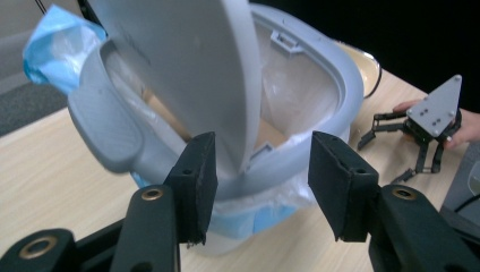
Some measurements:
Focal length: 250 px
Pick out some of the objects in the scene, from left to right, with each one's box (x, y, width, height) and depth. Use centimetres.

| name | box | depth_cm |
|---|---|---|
| blue plastic bag | [23, 5, 83, 89] | 18.7 |
| gray plastic trash bin | [69, 0, 294, 254] | 24.1 |

